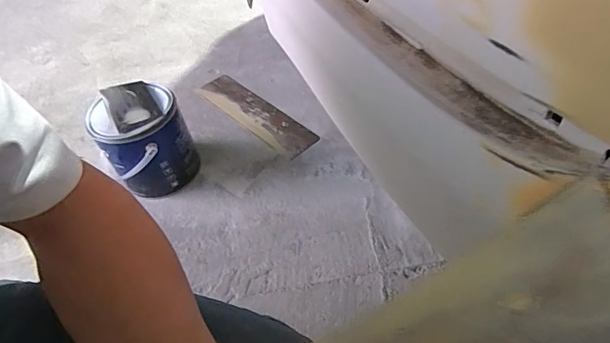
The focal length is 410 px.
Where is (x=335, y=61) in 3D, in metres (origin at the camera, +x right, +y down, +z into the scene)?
(0.018, -0.062, 0.233)

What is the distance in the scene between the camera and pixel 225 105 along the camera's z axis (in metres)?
0.968

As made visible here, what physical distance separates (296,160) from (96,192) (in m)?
0.530

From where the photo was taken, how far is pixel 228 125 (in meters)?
0.925

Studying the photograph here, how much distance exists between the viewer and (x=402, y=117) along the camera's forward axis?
0.187m

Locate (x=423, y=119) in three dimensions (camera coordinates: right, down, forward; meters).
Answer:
(0.051, -0.022, 0.174)

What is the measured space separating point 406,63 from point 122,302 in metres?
0.257

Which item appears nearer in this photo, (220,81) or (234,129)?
(234,129)

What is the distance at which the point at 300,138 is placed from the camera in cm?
87.7

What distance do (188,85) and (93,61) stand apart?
0.300 m

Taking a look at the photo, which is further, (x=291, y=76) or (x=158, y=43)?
(x=158, y=43)

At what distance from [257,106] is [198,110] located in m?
0.133

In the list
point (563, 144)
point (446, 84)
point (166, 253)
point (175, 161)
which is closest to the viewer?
point (563, 144)

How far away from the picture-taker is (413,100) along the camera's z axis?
17.7 centimetres

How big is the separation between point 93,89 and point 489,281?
111.6 cm

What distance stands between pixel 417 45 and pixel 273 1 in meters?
0.161

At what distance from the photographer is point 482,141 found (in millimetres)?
148

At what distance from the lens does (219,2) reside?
49.93 inches

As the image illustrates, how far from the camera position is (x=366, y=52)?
0.665 feet

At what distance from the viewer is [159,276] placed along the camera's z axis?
32.6 cm

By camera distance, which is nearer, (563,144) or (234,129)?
(563,144)

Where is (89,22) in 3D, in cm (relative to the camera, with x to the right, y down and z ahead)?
(-64.1, -44.6, 128.5)

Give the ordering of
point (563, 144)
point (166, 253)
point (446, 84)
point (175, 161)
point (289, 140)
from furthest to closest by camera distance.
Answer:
point (289, 140), point (175, 161), point (166, 253), point (446, 84), point (563, 144)
